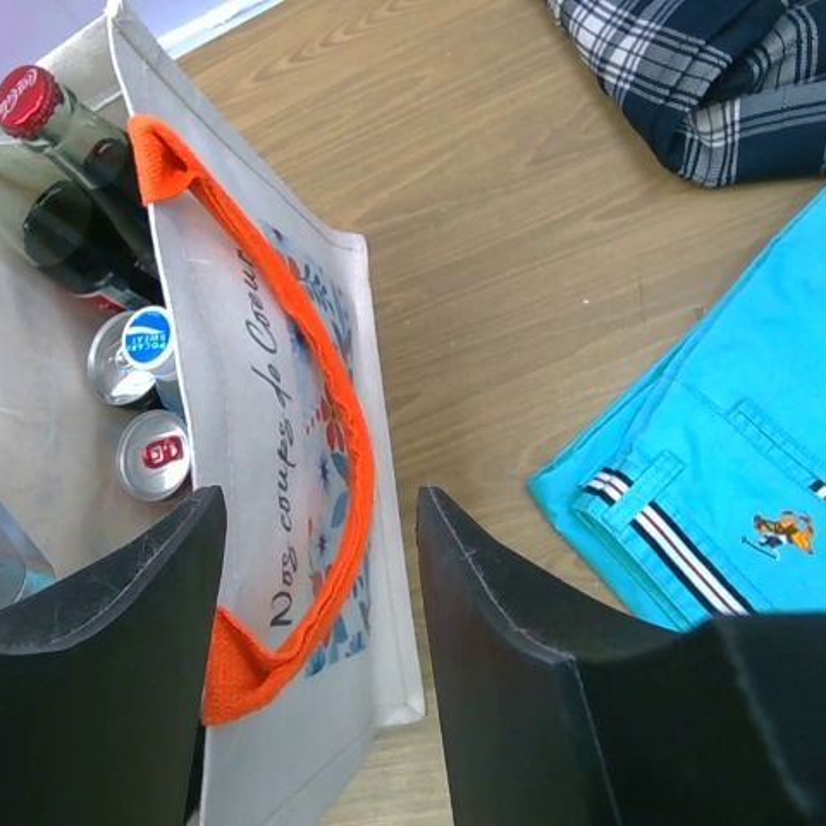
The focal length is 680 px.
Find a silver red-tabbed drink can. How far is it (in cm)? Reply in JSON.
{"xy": [155, 463], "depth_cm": 37.8}
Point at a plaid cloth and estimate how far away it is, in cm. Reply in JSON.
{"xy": [740, 90], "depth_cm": 39.8}
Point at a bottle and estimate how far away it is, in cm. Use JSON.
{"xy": [28, 202], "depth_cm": 34.8}
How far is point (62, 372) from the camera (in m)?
0.371
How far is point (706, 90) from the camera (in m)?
0.390
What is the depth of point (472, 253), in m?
0.476
